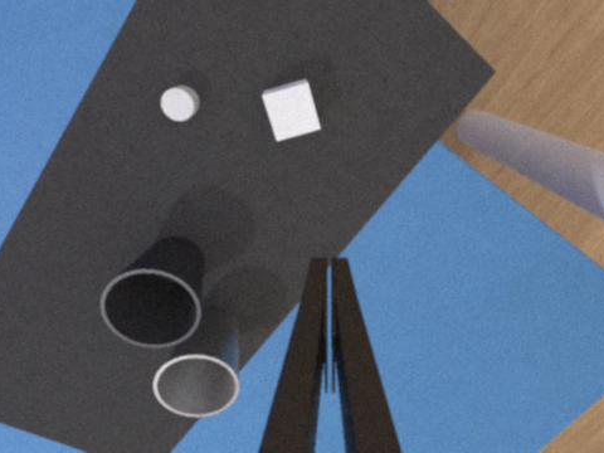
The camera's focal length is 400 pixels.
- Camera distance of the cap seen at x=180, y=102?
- 0.352 m
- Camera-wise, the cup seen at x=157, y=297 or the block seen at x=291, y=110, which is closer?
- the block
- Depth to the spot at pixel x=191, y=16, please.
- 0.346 m
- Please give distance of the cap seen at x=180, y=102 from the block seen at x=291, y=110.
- 0.095 m
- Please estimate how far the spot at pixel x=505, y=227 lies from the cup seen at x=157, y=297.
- 0.385 m
